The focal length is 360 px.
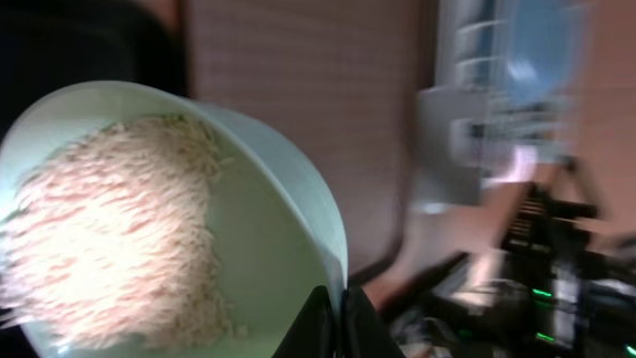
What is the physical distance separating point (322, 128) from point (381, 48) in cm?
12.7

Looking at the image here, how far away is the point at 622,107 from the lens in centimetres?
74.5

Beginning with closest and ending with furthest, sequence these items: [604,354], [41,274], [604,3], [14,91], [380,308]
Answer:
[41,274] < [14,91] < [604,354] < [380,308] < [604,3]

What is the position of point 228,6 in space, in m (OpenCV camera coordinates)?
(-0.065, -0.125, 0.260)

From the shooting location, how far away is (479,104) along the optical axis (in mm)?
416

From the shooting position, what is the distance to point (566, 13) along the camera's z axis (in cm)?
48.4

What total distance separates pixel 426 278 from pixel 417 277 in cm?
3.3

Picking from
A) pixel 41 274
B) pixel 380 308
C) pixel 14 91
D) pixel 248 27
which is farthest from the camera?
pixel 380 308

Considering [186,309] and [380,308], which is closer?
[186,309]

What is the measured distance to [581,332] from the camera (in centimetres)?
36.8

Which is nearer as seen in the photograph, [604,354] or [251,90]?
[251,90]

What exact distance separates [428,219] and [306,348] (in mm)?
524

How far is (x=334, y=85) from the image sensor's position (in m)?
0.35

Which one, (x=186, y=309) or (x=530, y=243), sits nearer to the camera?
(x=186, y=309)

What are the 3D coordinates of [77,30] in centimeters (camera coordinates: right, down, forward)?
(-13.0, -8.1, 19.9)

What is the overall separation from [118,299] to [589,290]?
0.43 metres

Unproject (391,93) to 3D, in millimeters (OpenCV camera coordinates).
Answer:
(88, -103, 426)

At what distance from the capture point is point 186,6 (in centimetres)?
23.9

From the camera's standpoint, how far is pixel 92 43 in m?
0.20

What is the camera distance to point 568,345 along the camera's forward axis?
1.245 feet

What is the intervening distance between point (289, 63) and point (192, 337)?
232 mm

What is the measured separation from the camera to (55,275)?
13.5 cm

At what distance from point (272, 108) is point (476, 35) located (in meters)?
0.27
